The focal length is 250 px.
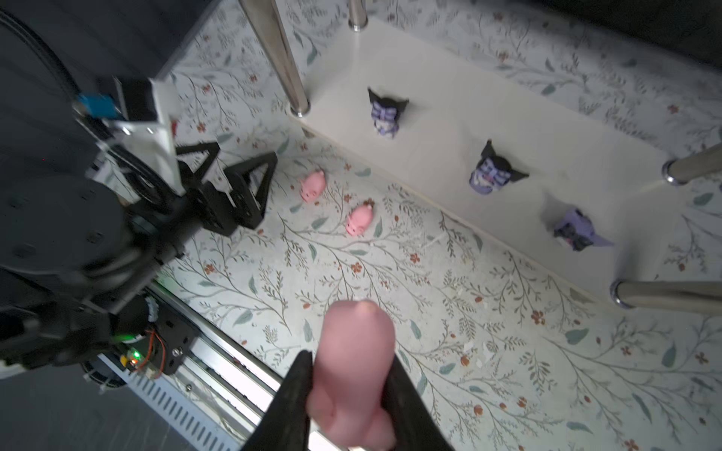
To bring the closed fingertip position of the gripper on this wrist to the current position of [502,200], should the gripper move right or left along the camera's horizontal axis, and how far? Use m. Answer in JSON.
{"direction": "right", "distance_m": 0.197}

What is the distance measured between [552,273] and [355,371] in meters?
0.33

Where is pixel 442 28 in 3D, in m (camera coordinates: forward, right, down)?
(0.454, 0.169, -0.321)

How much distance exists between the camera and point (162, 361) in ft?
1.20

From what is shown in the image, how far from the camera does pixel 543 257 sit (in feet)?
0.99

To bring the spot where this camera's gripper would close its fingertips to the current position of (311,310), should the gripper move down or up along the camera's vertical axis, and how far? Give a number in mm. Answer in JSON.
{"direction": "down", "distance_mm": 76}

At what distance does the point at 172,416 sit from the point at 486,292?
48.0 centimetres

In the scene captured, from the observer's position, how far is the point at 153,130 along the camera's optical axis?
212 millimetres

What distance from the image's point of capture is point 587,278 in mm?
293

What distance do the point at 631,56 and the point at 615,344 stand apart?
42.5 cm

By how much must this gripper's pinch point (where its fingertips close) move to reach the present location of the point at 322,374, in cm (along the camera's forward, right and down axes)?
(-1.4, -0.7, -0.5)

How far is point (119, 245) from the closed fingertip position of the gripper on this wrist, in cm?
16.4

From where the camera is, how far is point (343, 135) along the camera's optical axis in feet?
1.17

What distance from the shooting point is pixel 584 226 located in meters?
0.27

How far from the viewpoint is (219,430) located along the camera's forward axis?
354 millimetres

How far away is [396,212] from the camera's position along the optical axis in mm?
395

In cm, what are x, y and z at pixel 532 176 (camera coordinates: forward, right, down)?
(32.2, 23.5, -5.2)

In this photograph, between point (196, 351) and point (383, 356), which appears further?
point (196, 351)

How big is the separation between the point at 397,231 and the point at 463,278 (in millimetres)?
113

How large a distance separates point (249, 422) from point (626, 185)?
22.37 inches

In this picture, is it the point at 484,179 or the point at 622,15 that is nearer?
the point at 484,179

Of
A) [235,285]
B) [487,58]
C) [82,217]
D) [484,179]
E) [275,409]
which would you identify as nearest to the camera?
[275,409]

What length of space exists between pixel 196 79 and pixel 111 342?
0.42m

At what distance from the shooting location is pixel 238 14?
50.1 centimetres

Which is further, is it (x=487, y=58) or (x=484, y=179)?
(x=487, y=58)

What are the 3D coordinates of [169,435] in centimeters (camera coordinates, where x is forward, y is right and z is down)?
(35.9, -25.3, 28.7)

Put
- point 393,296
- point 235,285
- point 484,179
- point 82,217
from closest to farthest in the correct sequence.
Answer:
point 82,217
point 484,179
point 393,296
point 235,285
